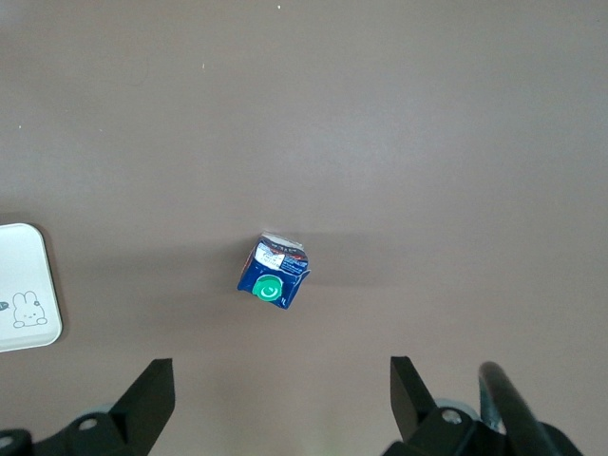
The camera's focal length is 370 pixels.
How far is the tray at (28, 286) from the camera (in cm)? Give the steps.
True size ≈ 22.2 cm
Edge pixels: (31, 225), (31, 348)
Size in pixels = 348 − 225 = 123 px
Depth = focal length × true size ÷ size in pixels = 370 × 22.2 ÷ 123 = 66.8 cm
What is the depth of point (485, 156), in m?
0.63
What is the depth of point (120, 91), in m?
0.61
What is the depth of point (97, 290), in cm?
64.9
